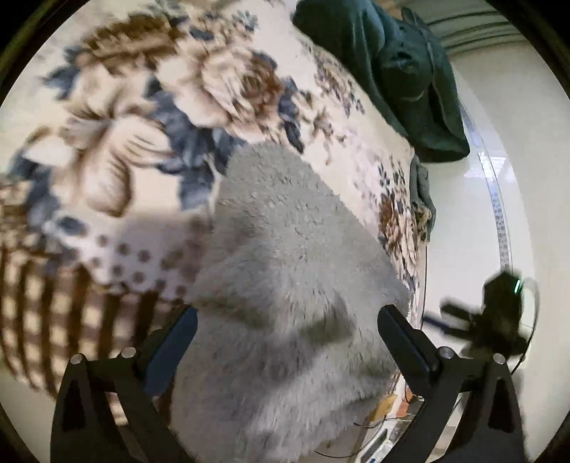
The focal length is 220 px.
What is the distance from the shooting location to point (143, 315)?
0.135 meters

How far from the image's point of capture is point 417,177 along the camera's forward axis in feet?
2.143

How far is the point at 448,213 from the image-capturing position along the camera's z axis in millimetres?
694

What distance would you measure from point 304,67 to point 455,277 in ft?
2.684

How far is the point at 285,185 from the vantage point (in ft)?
0.805

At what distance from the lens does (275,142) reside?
0.253 metres

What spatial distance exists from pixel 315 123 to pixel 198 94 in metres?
0.198

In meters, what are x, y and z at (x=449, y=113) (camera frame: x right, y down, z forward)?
(0.566, -0.448, 0.506)

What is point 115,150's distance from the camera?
0.416 feet

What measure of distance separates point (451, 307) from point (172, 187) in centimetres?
38.9

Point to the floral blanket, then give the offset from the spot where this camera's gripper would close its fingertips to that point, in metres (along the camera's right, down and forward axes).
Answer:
(142, 124), offset (-0.130, -0.140, 0.012)

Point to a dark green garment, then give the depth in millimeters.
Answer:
(398,78), 415 millimeters

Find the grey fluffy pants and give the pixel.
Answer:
(285, 285)

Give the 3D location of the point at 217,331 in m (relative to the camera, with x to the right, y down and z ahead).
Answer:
(-0.061, 0.078, 0.172)

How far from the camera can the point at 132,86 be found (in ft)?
0.430

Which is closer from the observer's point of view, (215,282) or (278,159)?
(215,282)

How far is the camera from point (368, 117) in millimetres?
475

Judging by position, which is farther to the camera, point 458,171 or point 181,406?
point 458,171

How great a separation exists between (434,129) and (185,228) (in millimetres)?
855
